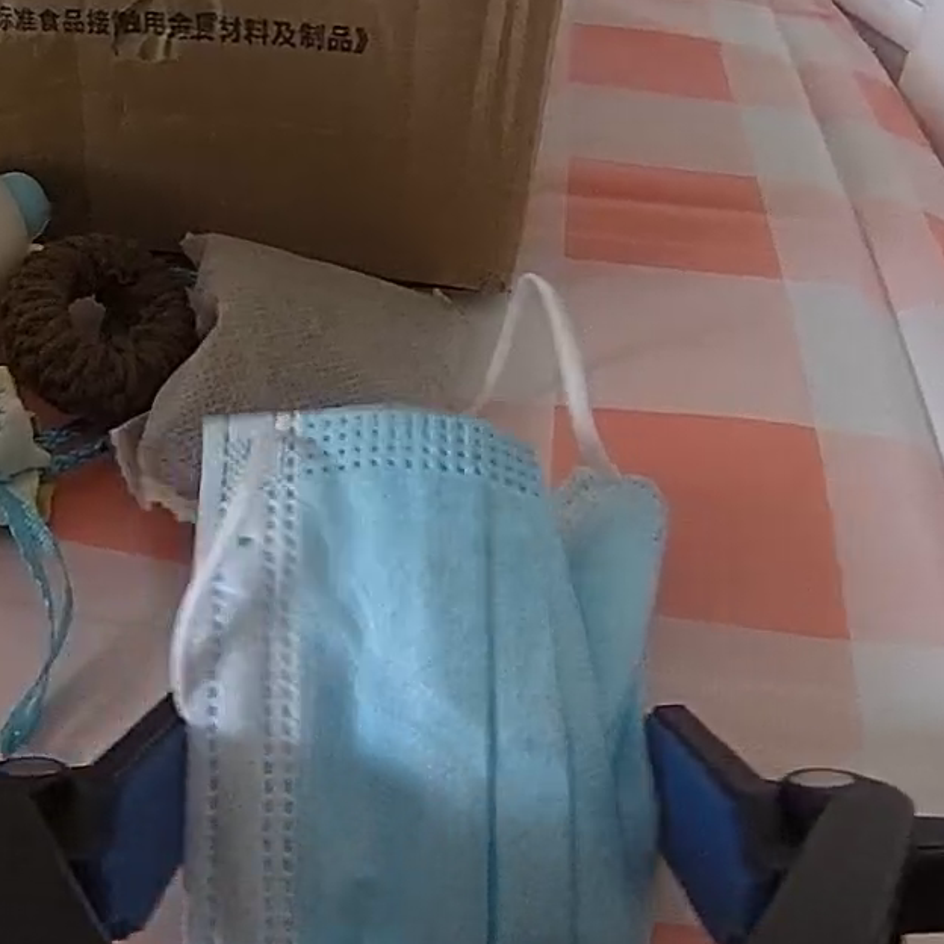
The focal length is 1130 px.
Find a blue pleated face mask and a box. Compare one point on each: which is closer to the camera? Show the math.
Blue pleated face mask: pixel (406, 627), depth ~ 12.5 cm
Box: pixel (280, 18), depth ~ 21.2 cm
Compare the depths: 12.5 < 21.2
Answer: blue pleated face mask
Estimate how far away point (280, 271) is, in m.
0.22
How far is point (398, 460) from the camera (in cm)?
13.4
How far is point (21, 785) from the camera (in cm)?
8.9
